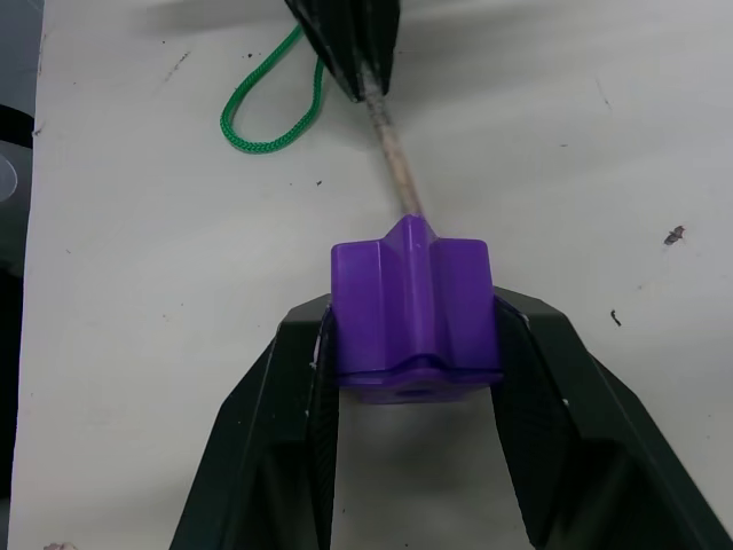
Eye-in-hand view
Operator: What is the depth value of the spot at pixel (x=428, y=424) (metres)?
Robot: 0.097 meters
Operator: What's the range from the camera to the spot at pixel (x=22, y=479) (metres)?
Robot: 0.097 meters
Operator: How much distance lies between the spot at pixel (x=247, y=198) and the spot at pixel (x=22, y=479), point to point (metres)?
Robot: 0.083 meters
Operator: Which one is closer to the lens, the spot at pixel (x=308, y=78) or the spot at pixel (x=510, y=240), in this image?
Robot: The spot at pixel (x=510, y=240)
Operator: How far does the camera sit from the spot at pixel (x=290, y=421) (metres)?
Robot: 0.062 meters
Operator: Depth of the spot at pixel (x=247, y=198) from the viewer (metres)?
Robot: 0.126 meters
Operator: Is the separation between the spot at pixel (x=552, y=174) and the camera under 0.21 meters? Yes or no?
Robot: Yes
